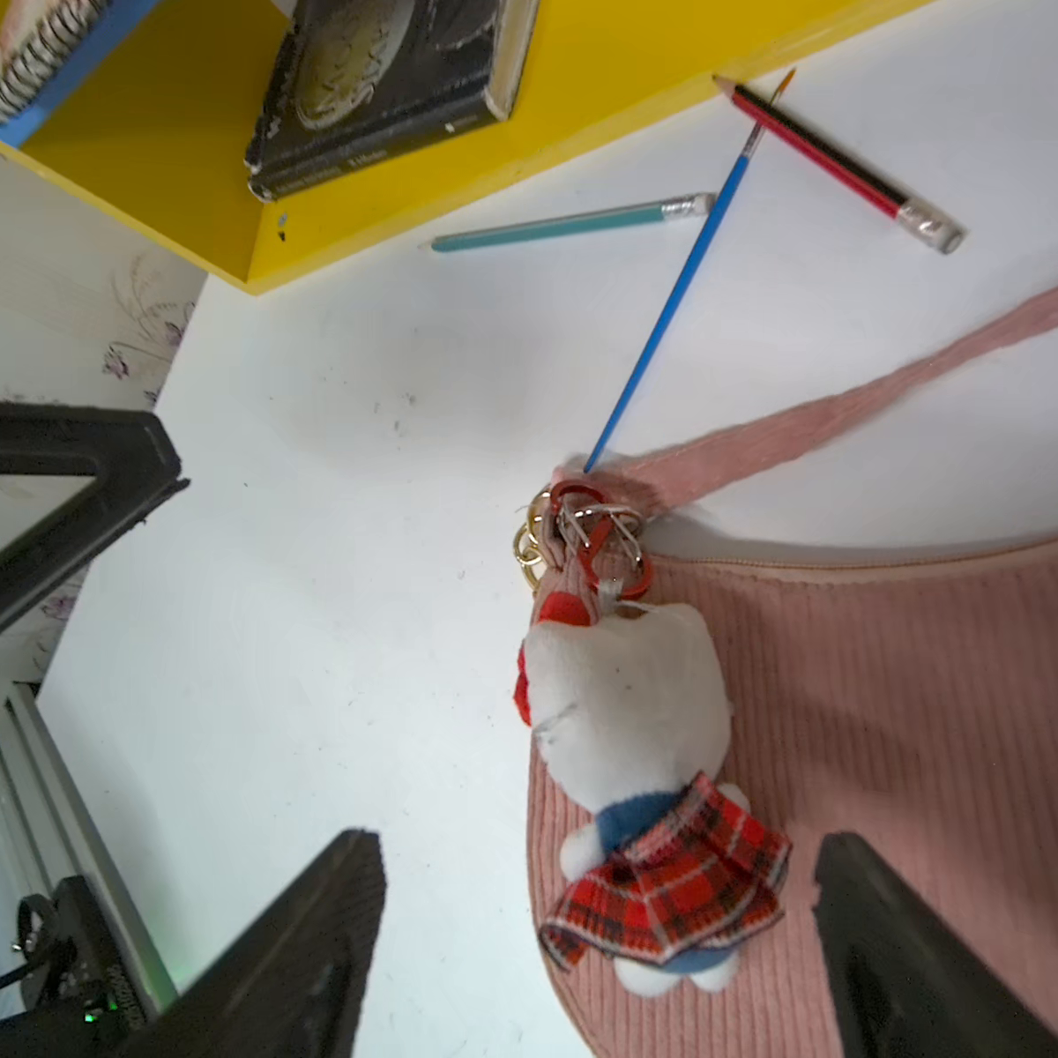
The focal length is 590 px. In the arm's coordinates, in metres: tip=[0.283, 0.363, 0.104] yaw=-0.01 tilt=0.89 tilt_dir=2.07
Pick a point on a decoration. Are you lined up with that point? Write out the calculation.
Decoration: pixel (625, 705)
Where the gripper would land if lowered vertically: (693, 821)
Offset right in the picture ≈ -0.015 m
Offset up in the picture ≈ 0.023 m
Picture right, in the arm's axes = (cos(yaw), sin(yaw)) = (cos(-0.01), sin(-0.01)) = (1.000, -0.010)
Picture up, in the arm's axes = (-sin(yaw), cos(yaw)) = (0.010, 1.000)
Move = offset right · picture right + offset up · picture up = -0.015 · (1.000, -0.010) + 0.023 · (0.010, 1.000) = (-0.015, 0.023) m
Goal = tip + move = (0.283, 0.363) + (-0.015, 0.023) = (0.268, 0.386) m
Distance to move = √((-0.015)² + 0.023²) = 0.027 m
Lined up (within 0.02 m)? 0.027 ≥ 0.02, so no
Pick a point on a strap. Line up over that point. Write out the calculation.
Strap: pixel (923, 368)
Where the gripper would land if lowered vertically: (693, 821)
Offset right in the picture ≈ 0.058 m
Offset up in the picture ≈ 0.114 m
Picture right, in the arm's axes = (cos(yaw), sin(yaw)) = (cos(-0.01), sin(-0.01)) = (1.000, -0.010)
Picture up, in the arm's axes = (-sin(yaw), cos(yaw)) = (0.010, 1.000)
Move = offset right · picture right + offset up · picture up = 0.058 · (1.000, -0.010) + 0.114 · (0.010, 1.000) = (0.059, 0.113) m
Goal = tip + move = (0.283, 0.363) + (0.059, 0.113) = (0.342, 0.476) m
Distance to move = √(0.059² + 0.113²) = 0.127 m
Lined up to begin with (within 0.02 m)? 0.127 ≥ 0.02, so no
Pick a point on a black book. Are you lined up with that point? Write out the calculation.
Black book: pixel (383, 81)
Where the gripper would land if lowered vertically: (693, 821)
Offset right in the picture ≈ -0.174 m
Offset up in the picture ≈ 0.333 m
Picture right, in the arm's axes = (cos(yaw), sin(yaw)) = (cos(-0.01), sin(-0.01)) = (1.000, -0.010)
Picture up, in the arm's axes = (-sin(yaw), cos(yaw)) = (0.010, 1.000)
Move = offset right · picture right + offset up · picture up = -0.174 · (1.000, -0.010) + 0.333 · (0.010, 1.000) = (-0.171, 0.335) m
Goal = tip + move = (0.283, 0.363) + (-0.171, 0.335) = (0.112, 0.698) m
Distance to move = √((-0.171)² + 0.335²) = 0.376 m
Lined up (within 0.02 m)? 0.376 ≥ 0.02, so no
